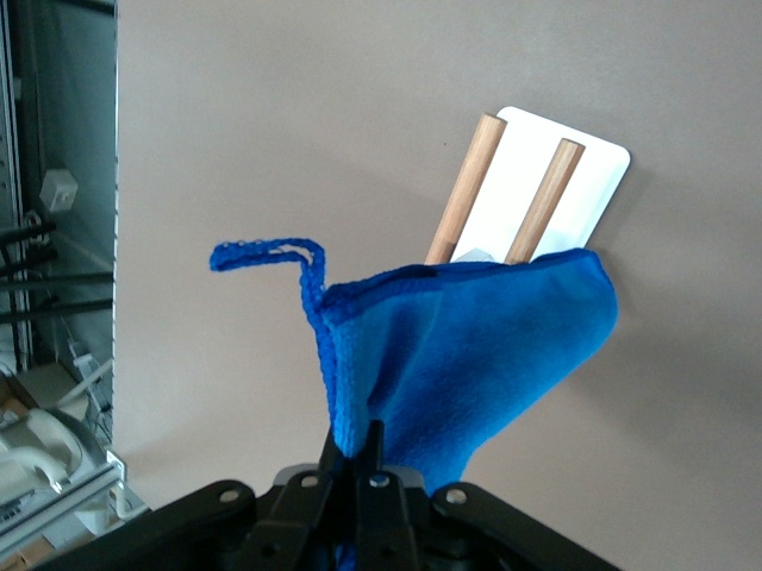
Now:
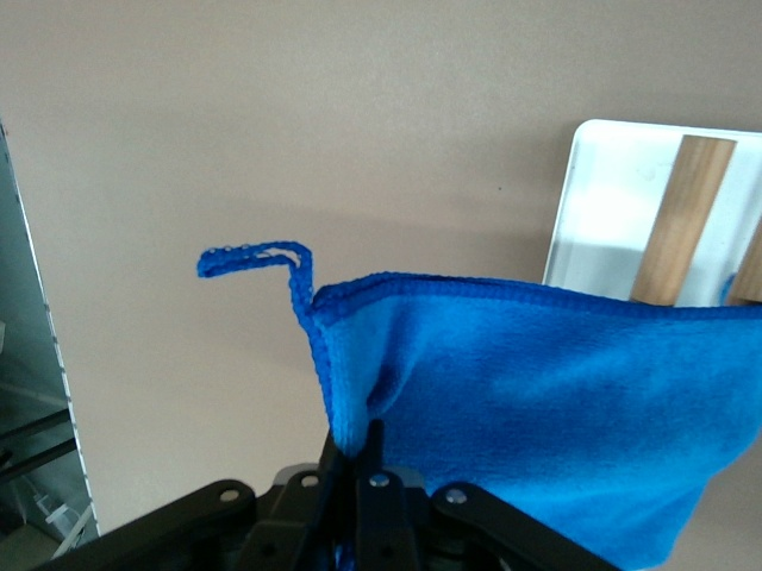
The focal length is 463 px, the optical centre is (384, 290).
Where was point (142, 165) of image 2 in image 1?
[208, 65]
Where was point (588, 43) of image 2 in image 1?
[524, 50]
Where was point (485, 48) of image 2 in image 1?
[456, 36]
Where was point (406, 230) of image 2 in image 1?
[376, 159]
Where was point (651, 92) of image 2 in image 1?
[558, 97]
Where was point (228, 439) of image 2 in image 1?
[220, 293]
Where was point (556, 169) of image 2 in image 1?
hidden
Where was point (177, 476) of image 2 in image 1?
[178, 314]
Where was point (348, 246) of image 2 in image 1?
[335, 162]
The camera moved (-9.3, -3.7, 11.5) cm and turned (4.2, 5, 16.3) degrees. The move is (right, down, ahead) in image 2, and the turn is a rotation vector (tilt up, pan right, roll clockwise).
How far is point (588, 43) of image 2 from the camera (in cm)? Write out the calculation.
Match in image 1: (524, 50)
Lens distortion: small
Without the rotation = (524, 50) rotated by (-4.2, -5, -16.3) degrees = (413, 72)
Parallax in x = 413 − 588 = -175 px
Pixels from centre = 413 − 384 = 29 px
Depth = (focal length × move right − pixels from centre × move ahead) ÷ parallax = (463 × (-9.3) − 29 × 11.5) ÷ (-175) = (-4305.9 − 333.5) ÷ (-175) = -4639.4 ÷ (-175) = 26.5 cm
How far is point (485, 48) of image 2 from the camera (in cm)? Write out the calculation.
Match in image 1: (456, 36)
Lens distortion: small
Without the rotation = (456, 36) rotated by (-4.2, -5, -16.3) degrees = (347, 75)
Parallax in x = 347 − 485 = -138 px
Pixels from centre = 347 − 384 = -37 px
Depth = (focal length × move right − pixels from centre × move ahead) ÷ parallax = (463 × (-9.3) − (-37) × 11.5) ÷ (-138) = (-4305.9 − (-425.5)) ÷ (-138) = -3880.4 ÷ (-138) = 28.1 cm
